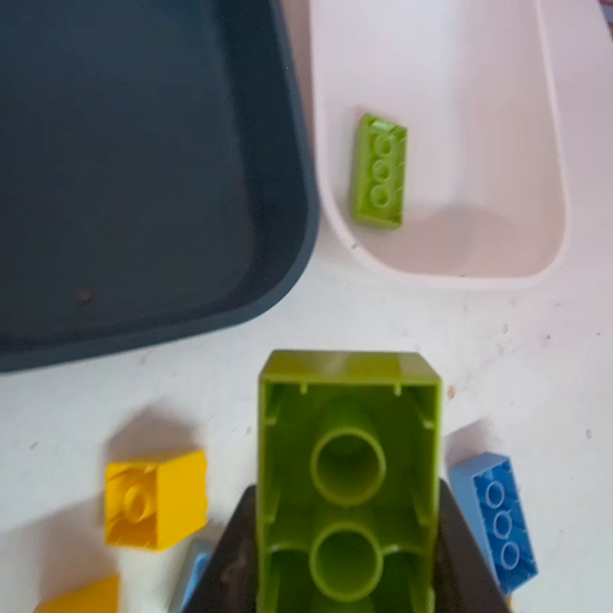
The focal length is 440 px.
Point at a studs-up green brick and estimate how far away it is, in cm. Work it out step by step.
Location: (379, 138)
Edges: (376, 225), (382, 118)
Size in pixels = √((382 - 376)² + (225 - 118)²) = 107 px
True size ≈ 6.7 cm
Distance from the camera = focal length × true size / size in pixels = 440 × 6.7 / 107 = 27.6 cm
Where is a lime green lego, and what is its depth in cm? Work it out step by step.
Location: (348, 407)
Edges: (257, 506), (438, 510)
Size in pixels = √((438 - 257)² + (510 - 506)²) = 181 px
True size ≈ 3.0 cm
Distance from the camera = focal length × true size / size in pixels = 440 × 3.0 / 181 = 7.3 cm
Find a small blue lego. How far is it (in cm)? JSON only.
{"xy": [483, 479], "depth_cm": 25.6}
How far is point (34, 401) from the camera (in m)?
0.193
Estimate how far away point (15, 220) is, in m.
0.199
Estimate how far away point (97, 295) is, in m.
0.207
